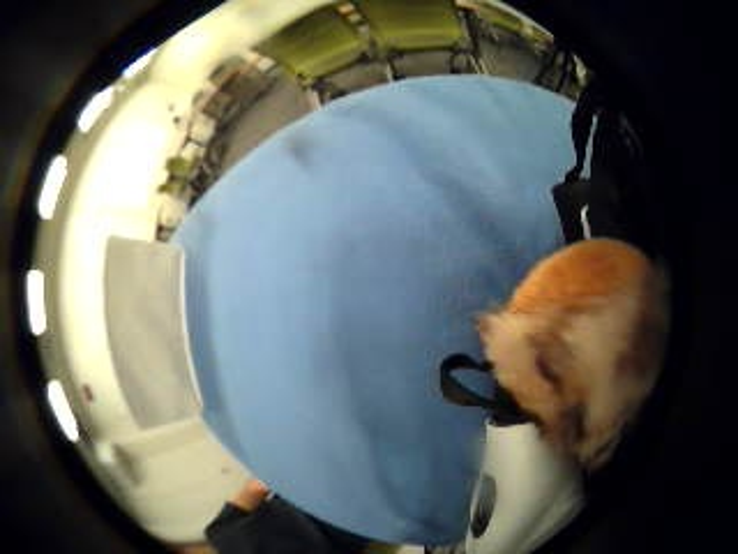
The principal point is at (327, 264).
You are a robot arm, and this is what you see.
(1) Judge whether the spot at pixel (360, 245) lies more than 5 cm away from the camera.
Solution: Yes.
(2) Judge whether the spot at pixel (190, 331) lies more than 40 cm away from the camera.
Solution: No.
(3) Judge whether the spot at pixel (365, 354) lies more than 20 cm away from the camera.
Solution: No.
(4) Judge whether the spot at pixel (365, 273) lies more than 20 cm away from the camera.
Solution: No.
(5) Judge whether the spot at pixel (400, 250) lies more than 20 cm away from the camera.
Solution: No.
